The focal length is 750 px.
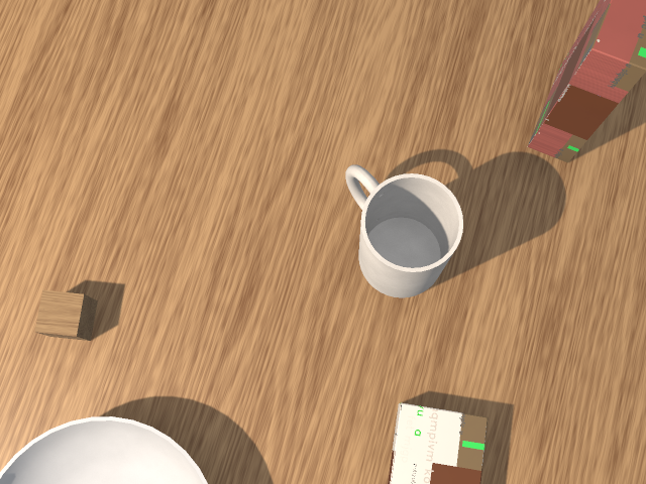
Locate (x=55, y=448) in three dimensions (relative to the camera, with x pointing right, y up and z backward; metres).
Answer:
(-0.212, -0.164, -0.598)

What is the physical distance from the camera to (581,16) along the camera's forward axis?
0.70m

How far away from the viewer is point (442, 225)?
611 millimetres

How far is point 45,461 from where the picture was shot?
1.969 feet

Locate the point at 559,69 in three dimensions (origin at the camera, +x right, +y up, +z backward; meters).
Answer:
(0.216, 0.158, -0.687)

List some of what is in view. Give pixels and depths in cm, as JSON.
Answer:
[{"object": "cube", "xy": [66, 315], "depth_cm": 61.8}, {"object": "mug", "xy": [405, 230], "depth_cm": 65.8}]

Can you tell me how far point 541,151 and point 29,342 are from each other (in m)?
0.48

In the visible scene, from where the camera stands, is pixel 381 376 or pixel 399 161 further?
pixel 399 161

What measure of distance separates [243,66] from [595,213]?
1.129ft

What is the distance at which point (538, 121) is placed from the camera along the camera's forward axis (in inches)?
26.47

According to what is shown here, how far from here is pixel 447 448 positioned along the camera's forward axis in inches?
23.18

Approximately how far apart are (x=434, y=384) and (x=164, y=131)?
0.33 meters

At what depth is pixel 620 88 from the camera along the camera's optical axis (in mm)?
526

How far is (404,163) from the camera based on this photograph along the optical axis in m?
0.68

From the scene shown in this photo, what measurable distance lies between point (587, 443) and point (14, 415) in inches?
18.76

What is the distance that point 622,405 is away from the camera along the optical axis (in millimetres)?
622

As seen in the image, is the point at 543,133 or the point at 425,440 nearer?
the point at 425,440

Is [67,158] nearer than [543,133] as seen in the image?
No
